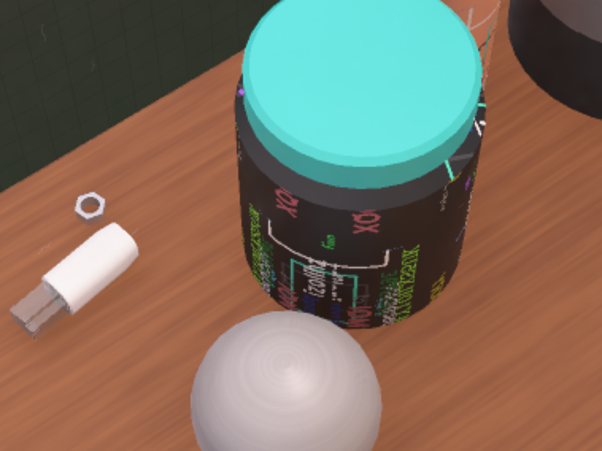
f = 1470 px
I'd like to know the distance between the plug located at (75, 280) and the ball located at (286, 407). (in centimetres) No need to be exact.
=> 10 cm
Tell me the distance between the camera and the ball located at (286, 407). (in centimetres) No need to be exact.
=> 41 cm
Depth estimate for the plug located at (75, 280), please. (in centimetres) No need to be exact.
=> 48 cm
Give the depth of the spot at (548, 13) relative to the camera. (in centimetres) No need to be exact.
=> 51 cm
quick q: the spot at (478, 215) under 39 cm from the cam?
=> no
